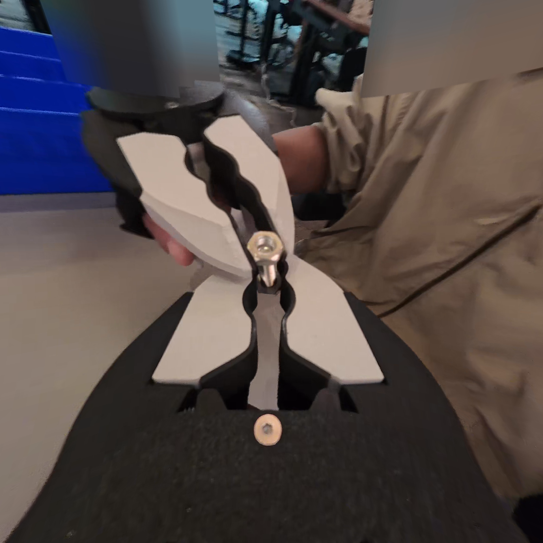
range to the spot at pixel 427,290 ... 0.327 metres.
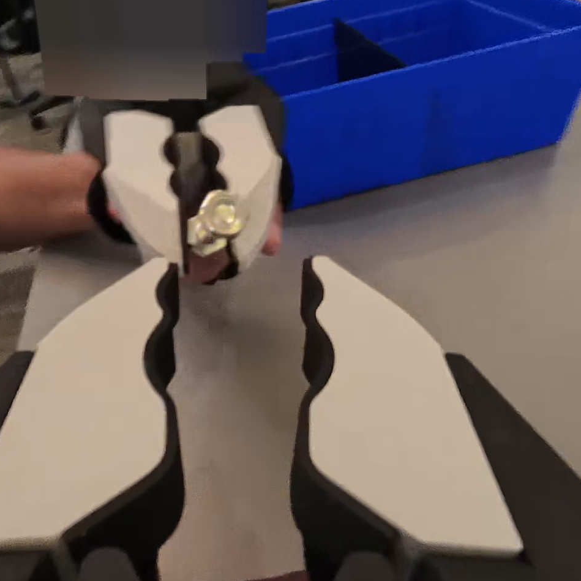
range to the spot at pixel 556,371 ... 0.290 metres.
